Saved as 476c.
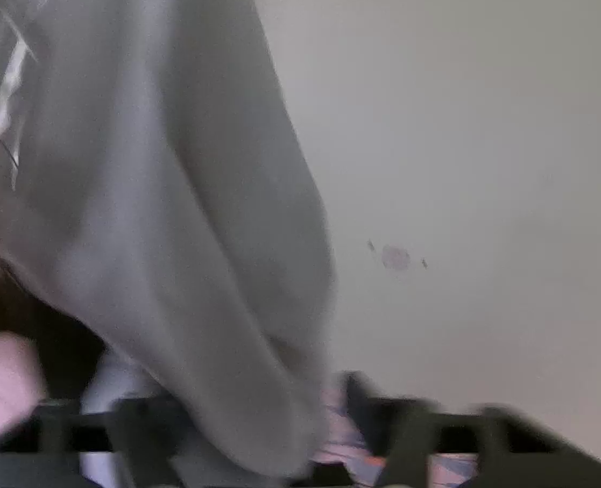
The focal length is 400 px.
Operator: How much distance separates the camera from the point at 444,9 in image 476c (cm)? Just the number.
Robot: 58.6
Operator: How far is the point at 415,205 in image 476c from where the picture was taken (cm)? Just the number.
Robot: 60.7
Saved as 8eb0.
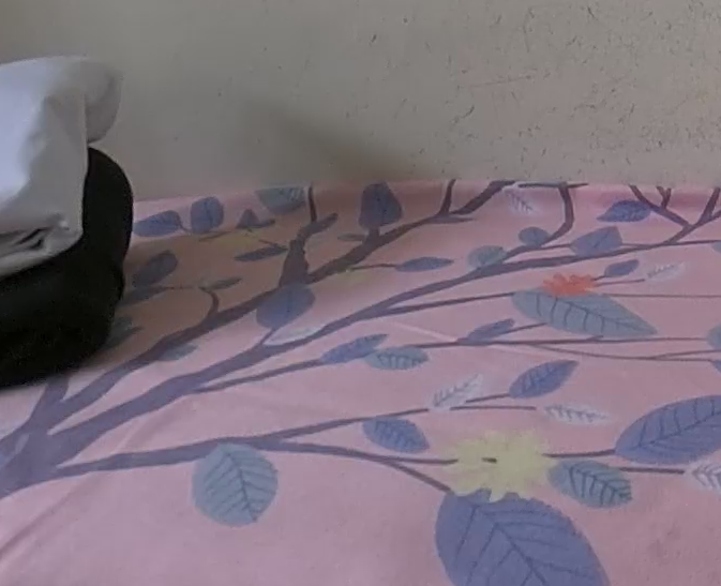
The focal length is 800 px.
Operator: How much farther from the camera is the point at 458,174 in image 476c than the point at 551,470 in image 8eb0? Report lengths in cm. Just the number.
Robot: 33.9
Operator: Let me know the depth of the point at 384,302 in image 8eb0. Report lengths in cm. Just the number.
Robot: 37.5
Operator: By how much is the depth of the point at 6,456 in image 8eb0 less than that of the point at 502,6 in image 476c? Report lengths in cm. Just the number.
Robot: 23.2
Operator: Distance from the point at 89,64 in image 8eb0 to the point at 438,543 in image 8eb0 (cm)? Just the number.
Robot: 36.9
